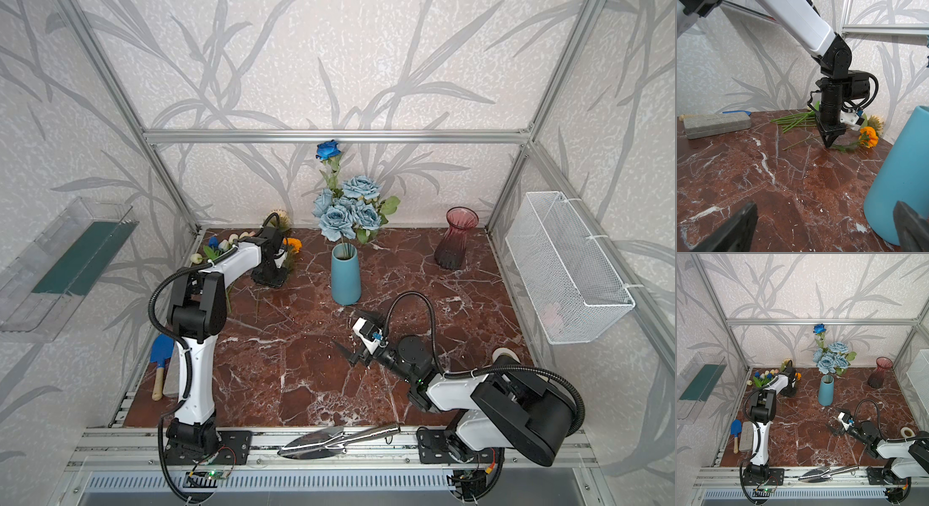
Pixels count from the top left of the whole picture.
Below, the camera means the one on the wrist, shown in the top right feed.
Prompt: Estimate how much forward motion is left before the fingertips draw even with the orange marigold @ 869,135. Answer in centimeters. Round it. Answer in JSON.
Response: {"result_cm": 37}

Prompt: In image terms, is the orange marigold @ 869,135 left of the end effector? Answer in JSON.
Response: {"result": false}

